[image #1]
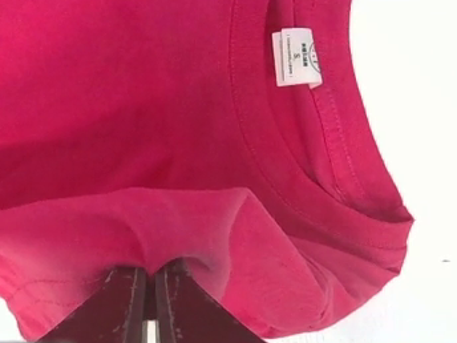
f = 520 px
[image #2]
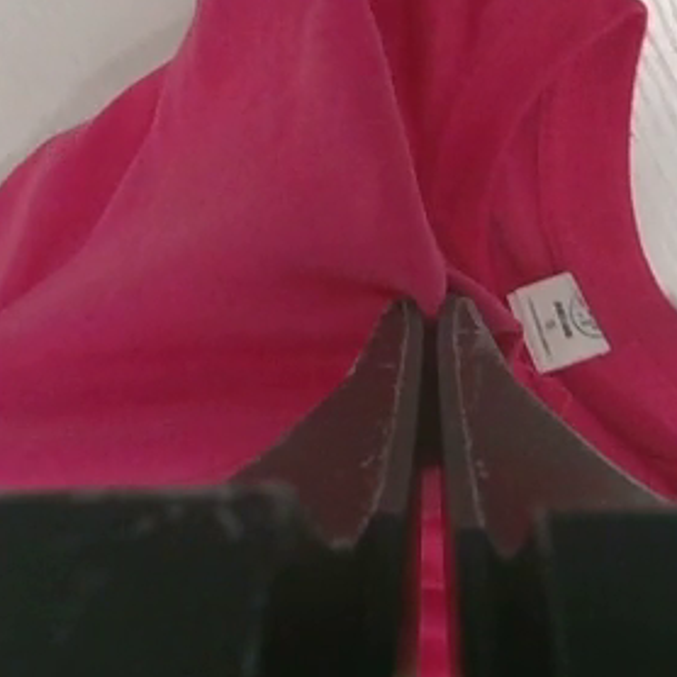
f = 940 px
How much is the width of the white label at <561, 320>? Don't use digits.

two centimetres

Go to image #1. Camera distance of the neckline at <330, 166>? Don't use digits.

twenty-seven centimetres

